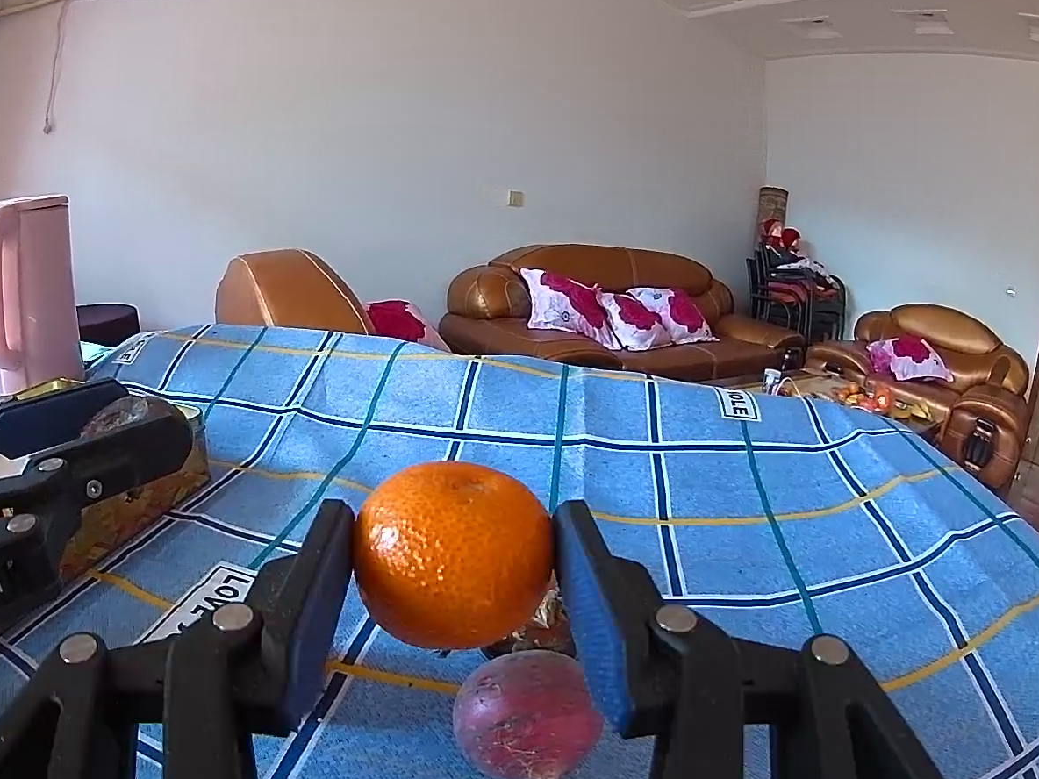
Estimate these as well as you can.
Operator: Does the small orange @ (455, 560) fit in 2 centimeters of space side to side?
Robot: No.
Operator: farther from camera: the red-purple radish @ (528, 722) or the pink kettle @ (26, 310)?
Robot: The pink kettle.
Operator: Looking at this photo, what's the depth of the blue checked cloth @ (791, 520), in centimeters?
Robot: Approx. 30.1 centimeters.
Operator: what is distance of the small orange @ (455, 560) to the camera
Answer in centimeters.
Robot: Approx. 10.0 centimeters.
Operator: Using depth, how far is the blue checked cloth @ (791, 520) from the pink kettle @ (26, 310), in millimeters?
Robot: Approx. 708 millimeters.
